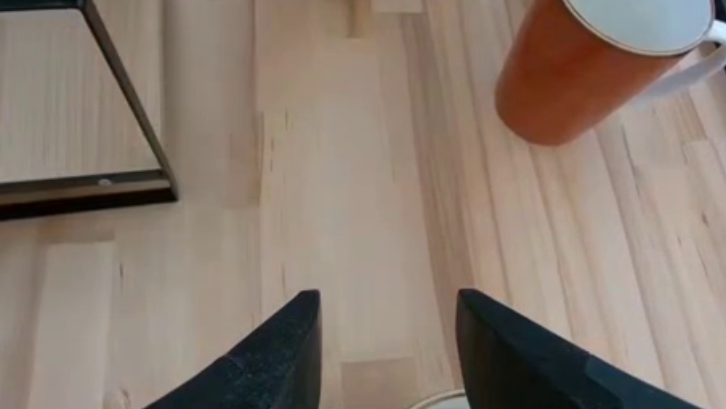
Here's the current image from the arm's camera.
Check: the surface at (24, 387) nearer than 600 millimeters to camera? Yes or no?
yes

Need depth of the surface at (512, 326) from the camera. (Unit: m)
about 0.086 meters

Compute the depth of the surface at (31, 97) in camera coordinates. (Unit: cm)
about 30.7 centimeters

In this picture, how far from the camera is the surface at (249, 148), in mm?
about 361 millimeters

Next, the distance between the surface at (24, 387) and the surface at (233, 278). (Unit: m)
about 0.131 meters

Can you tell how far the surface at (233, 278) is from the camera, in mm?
about 325 millimeters

